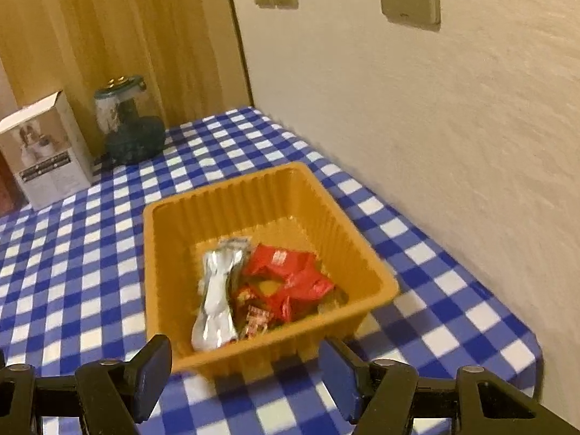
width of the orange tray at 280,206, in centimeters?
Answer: 21.3 centimeters
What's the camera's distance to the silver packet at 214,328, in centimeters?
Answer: 37.8 centimeters
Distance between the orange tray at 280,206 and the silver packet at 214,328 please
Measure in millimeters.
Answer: 211 millimeters
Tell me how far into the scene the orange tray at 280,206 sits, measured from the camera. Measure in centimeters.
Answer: 52.6 centimeters
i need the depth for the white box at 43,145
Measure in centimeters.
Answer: 66.5 centimeters
